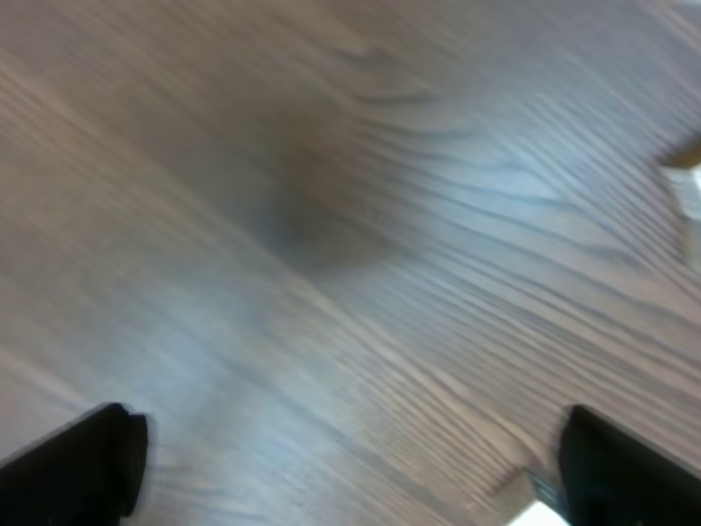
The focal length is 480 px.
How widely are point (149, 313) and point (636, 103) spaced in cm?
29.4

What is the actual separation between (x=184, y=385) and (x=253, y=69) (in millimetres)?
196

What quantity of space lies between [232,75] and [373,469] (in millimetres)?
254

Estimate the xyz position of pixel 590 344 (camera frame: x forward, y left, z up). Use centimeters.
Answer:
(27.8, -13.9, -4.7)

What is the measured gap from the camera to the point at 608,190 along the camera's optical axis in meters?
0.255

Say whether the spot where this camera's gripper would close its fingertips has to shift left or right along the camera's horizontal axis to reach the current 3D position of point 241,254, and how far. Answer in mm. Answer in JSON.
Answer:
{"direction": "left", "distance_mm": 60}

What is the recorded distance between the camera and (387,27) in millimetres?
240

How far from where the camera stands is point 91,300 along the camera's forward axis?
0.288m

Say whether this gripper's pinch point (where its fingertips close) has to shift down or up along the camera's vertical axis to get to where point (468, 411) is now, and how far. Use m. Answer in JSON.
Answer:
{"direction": "down", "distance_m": 0.057}

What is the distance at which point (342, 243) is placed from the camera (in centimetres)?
27.0

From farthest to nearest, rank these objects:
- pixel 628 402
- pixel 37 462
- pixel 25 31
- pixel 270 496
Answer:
pixel 270 496 → pixel 628 402 → pixel 25 31 → pixel 37 462

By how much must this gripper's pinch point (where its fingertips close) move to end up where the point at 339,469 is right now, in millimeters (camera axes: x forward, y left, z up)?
(216, 3, -102)

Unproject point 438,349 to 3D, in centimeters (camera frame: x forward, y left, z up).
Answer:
(28.4, -5.2, -5.2)

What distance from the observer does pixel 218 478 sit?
319 mm

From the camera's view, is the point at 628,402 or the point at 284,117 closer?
the point at 284,117

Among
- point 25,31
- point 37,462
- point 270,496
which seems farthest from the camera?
point 270,496

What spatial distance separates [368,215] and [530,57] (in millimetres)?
114

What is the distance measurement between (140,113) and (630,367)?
1.032 ft

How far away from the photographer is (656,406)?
0.286 meters

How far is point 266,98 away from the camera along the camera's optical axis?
0.252 m

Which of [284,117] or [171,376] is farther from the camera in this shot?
[171,376]

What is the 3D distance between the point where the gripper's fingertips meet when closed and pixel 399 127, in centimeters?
19.2

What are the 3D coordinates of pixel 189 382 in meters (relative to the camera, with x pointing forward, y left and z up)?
(0.300, 0.104, -0.076)

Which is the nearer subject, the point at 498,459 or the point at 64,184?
the point at 64,184

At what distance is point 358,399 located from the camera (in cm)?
29.6

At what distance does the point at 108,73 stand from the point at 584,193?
0.869ft

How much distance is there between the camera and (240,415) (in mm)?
304
